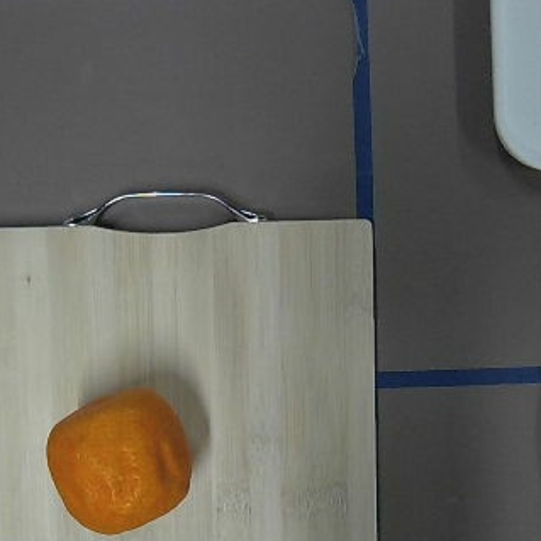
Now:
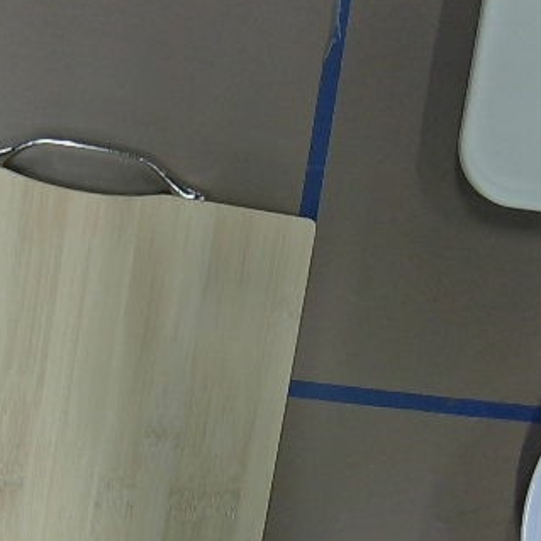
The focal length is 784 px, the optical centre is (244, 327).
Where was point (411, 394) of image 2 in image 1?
[499, 368]
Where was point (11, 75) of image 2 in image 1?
[89, 149]
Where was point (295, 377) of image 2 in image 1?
[380, 369]
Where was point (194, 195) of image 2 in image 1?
[257, 218]
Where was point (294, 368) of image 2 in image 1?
[377, 361]
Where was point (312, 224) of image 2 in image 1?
[368, 224]
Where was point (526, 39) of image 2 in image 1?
out of view
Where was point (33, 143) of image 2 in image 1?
[116, 200]
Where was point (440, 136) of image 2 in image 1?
[476, 121]
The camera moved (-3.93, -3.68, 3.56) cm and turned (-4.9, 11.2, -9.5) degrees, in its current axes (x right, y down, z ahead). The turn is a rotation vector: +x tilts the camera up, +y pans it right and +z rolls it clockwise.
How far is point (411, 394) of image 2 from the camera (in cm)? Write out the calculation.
Match in image 1: (499, 368)
Lens distortion: small
With the camera's turn undone = (499, 368) rotated by (4.9, -11.2, 9.5) degrees = (334, 328)
Shift in x = 334 - 411 = -77 px
Pixels from centre = 334 - 244 = 90 px
Depth = (focal length * move right - pixels from centre * move ahead) / shift = (784 * (-3.93) - 90 * 3.56) / (-77) = (-3081.12 - 320.4) / (-77) = -3401.52 / (-77) = 44.2 cm
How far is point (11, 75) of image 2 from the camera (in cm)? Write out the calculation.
Match in image 1: (89, 149)
Lens distortion: small
With the camera's turn undone = (89, 149) rotated by (4.9, -11.2, 9.5) degrees = (-44, 26)
Shift in x = -44 - 11 = -55 px
Pixels from centre = -44 - 244 = -288 px
Depth = (focal length * move right - pixels from centre * move ahead) / shift = (784 * (-3.93) - (-288) * 3.56) / (-55) = (-3081.12 - (-1025.28)) / (-55) = -2055.84 / (-55) = 37.4 cm
